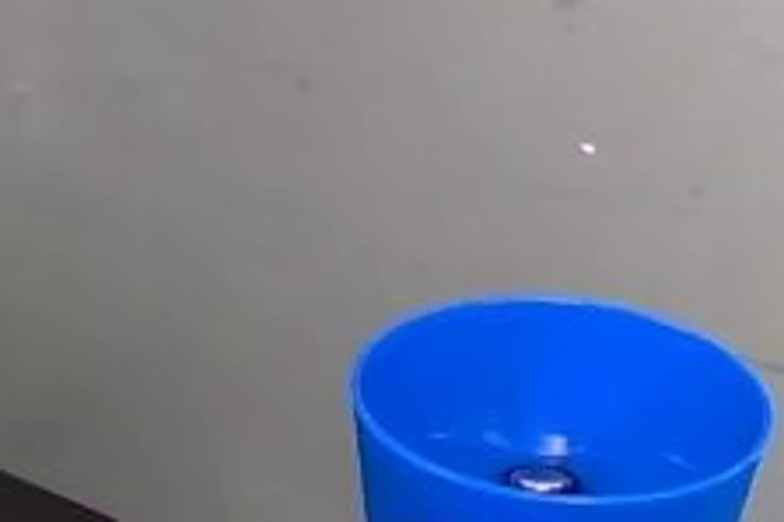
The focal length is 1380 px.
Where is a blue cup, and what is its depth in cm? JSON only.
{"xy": [582, 429], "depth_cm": 23.6}
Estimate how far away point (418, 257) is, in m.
0.730
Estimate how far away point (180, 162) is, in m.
0.795
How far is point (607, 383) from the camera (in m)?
0.234
